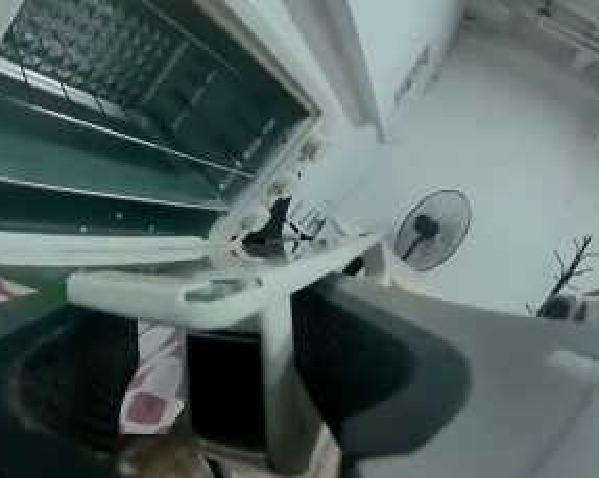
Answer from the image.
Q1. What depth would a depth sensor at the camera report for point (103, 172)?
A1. 233 millimeters.

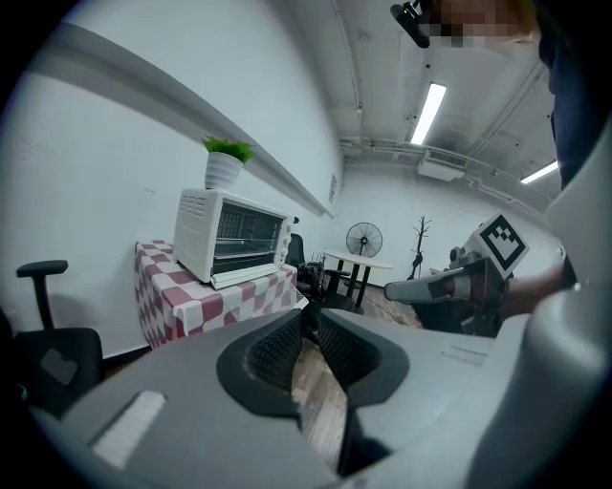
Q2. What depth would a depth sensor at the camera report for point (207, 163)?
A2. 320 millimeters.

